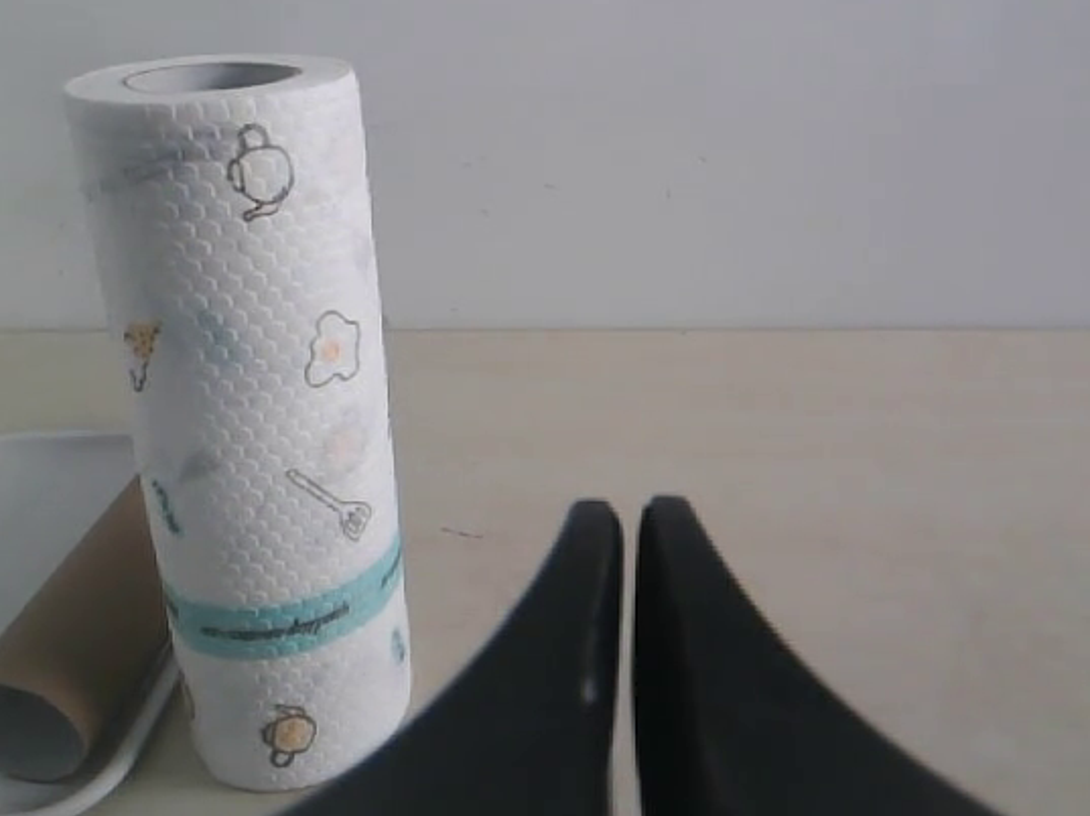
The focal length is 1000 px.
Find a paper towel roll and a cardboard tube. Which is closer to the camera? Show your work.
Paper towel roll: pixel (224, 163), depth: about 28.0 cm
Cardboard tube: pixel (76, 658), depth: about 37.1 cm
Compare the depths: 28.0 < 37.1
Answer: paper towel roll
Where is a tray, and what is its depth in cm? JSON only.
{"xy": [53, 478], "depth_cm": 55.3}
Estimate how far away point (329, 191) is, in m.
0.302
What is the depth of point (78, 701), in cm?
36.1
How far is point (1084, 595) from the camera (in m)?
0.451
